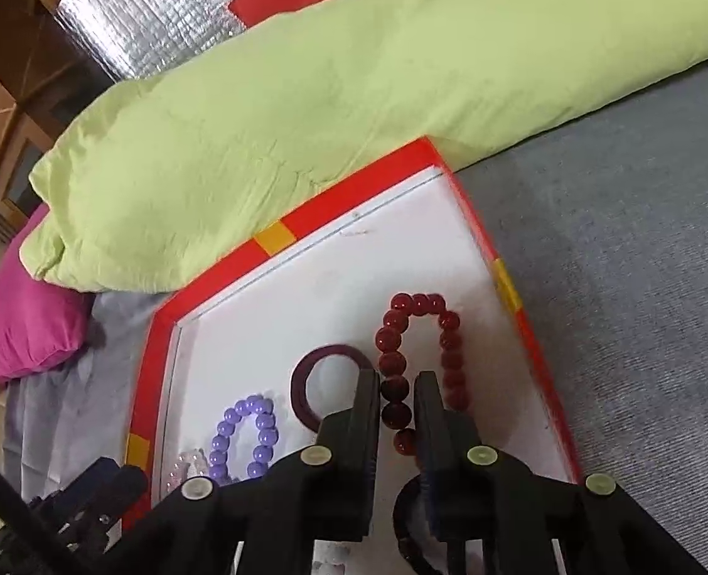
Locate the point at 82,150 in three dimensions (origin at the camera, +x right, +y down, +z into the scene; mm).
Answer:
(-341, -165, 369)

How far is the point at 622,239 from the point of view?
5.51 inches

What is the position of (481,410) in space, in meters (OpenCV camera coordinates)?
(0.047, 0.047, 0.135)

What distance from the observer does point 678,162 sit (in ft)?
0.452

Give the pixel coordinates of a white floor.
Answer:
[333,283]

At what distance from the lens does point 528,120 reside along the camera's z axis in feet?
0.636

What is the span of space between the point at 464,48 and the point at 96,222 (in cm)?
34.8

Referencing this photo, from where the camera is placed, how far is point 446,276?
0.182 meters

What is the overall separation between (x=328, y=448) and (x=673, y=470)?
113 millimetres

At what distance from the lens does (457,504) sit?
0.230ft

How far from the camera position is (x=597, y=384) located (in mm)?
118

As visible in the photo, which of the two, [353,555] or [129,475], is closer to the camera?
[353,555]

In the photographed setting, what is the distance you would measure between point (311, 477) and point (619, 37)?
252 millimetres

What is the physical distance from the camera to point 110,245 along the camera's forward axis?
0.319 metres

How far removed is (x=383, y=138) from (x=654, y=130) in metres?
0.170

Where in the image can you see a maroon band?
[321, 378]

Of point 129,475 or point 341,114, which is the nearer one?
point 129,475

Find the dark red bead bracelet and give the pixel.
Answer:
(415, 347)

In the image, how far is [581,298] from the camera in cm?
13.9

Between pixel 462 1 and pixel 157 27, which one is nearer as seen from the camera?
pixel 462 1
